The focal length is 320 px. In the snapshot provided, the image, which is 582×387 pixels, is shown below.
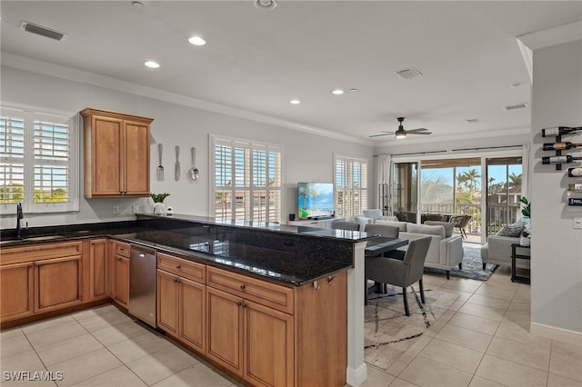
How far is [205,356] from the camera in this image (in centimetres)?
266

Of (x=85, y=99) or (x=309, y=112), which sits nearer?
(x=85, y=99)

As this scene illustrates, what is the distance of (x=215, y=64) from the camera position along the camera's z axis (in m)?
3.78

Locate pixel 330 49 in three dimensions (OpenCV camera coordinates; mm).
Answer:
(411, -1499, 3354)

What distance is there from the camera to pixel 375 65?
3.79 metres

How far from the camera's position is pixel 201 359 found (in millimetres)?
2750

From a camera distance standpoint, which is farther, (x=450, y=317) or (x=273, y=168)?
(x=273, y=168)

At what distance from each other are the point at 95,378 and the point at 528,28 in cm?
469

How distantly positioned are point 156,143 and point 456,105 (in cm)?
497

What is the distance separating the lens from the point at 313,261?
253 centimetres

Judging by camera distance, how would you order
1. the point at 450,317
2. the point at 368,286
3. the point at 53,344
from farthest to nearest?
the point at 368,286
the point at 450,317
the point at 53,344

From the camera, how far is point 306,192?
280 inches

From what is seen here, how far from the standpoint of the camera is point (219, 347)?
2.45 meters

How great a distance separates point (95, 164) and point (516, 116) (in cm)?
738

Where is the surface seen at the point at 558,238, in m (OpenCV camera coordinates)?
(2.54, 0.43, 3.06)

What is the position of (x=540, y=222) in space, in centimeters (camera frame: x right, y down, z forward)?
(244, 28, 315)

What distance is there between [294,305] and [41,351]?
2548 mm

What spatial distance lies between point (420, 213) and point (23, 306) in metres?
8.93

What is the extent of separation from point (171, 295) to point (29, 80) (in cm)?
308

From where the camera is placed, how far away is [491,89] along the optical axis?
4676 mm

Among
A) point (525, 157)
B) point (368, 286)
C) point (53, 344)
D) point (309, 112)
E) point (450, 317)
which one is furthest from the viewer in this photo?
point (525, 157)

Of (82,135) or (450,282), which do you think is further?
(450,282)

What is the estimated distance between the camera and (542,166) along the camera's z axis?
314cm
